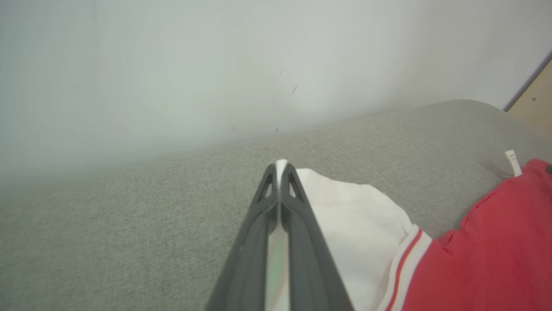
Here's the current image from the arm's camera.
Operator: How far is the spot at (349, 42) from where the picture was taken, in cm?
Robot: 38.2 centimetres
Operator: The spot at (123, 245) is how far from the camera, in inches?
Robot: 6.1 inches
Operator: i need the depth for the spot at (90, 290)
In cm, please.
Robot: 12.9 centimetres
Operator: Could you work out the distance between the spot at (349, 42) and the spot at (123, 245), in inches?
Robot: 17.6 inches
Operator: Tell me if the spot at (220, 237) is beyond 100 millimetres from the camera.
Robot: yes
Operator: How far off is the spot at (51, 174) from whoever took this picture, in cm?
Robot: 30.3 centimetres
